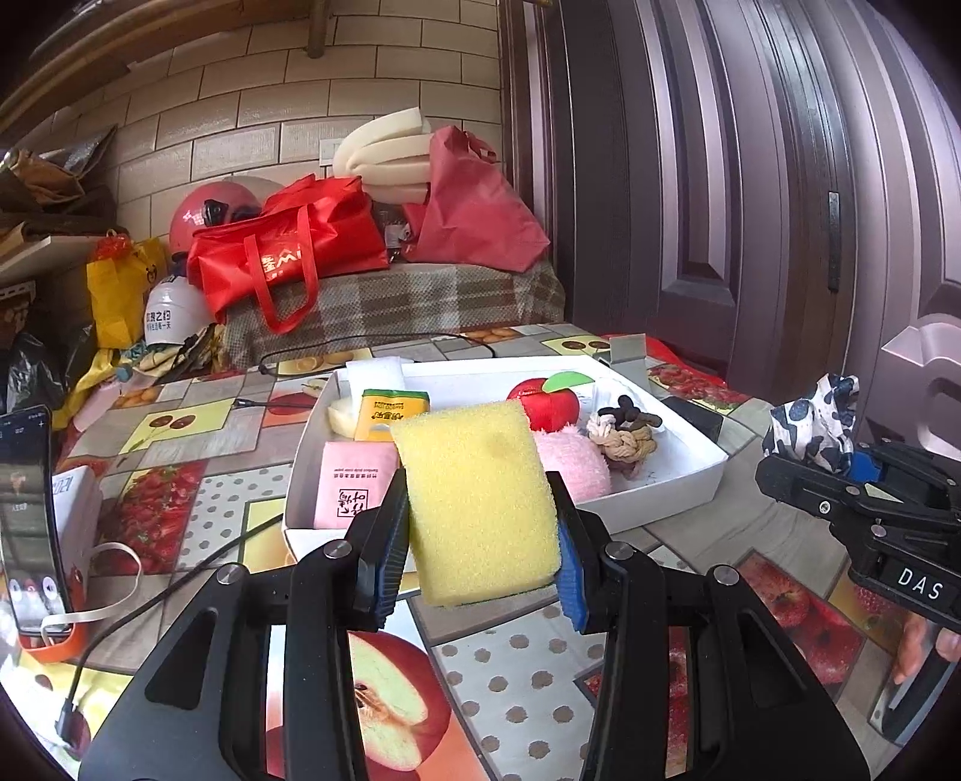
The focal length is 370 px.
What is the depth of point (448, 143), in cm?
63.2
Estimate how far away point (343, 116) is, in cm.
78.6
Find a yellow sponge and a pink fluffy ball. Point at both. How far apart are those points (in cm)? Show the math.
Yellow sponge: at (482, 503), depth ≈ 9.6 cm
Pink fluffy ball: at (565, 451), depth ≈ 23.7 cm
Offset in the image plane ≈ 5.8 cm
Depth offset = 23.7 - 9.6 = 14.1 cm
Straight-line distance = √(offset in the image plane² + depth offset²) = √(5.8² + 14.1²) = 15.2 cm
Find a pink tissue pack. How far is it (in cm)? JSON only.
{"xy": [355, 470], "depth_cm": 21.0}
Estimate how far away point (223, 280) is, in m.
0.552
